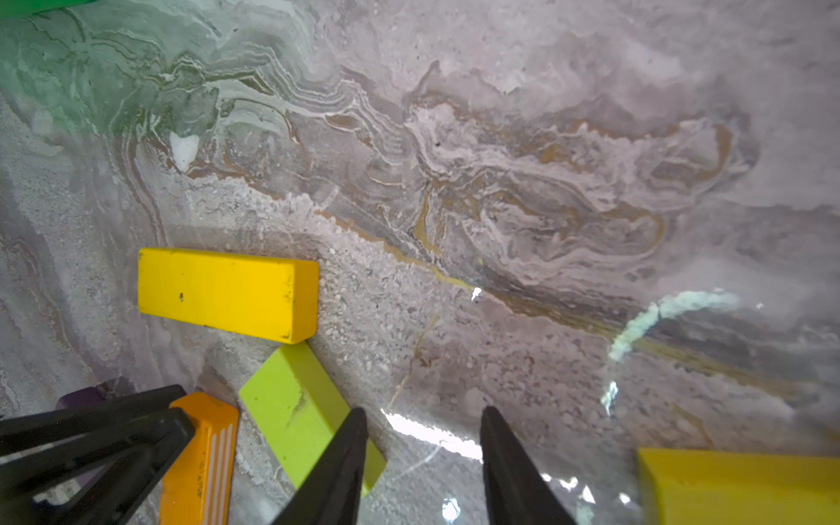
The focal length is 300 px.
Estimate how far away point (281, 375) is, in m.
0.115
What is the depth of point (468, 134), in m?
0.105
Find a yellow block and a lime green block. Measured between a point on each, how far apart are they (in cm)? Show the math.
Yellow block: at (243, 294), depth: about 12.0 cm
Lime green block: at (299, 409), depth: about 11.4 cm
Gap across the image: about 4.8 cm
Depth gap = 12.0 - 11.4 = 0.6 cm
Straight-line distance = sqrt(gap across the image^2 + depth gap^2) = sqrt(4.8^2 + 0.6^2) = 4.8 cm
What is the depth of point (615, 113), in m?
0.091
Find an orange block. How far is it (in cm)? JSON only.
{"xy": [197, 480], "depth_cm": 13.5}
